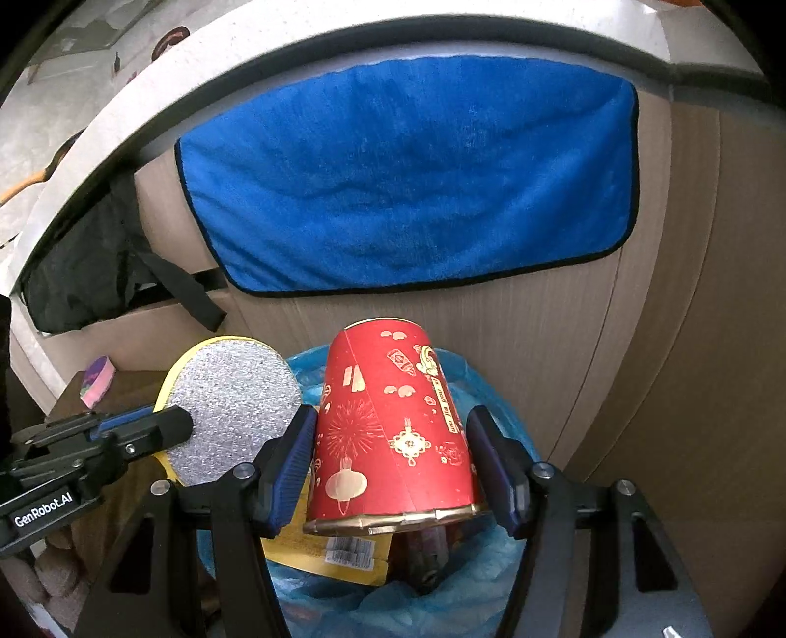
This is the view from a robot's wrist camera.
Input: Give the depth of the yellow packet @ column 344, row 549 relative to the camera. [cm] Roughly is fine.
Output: 17 cm from the camera.
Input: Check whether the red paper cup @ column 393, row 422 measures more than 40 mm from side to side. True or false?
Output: true
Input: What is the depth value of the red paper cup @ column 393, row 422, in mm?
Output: Maybe 92 mm.
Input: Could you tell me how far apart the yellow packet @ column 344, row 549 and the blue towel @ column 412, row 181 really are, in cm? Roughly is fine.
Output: About 25 cm, straight-line.
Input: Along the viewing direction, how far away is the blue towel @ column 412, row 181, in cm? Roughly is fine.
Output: Around 18 cm.
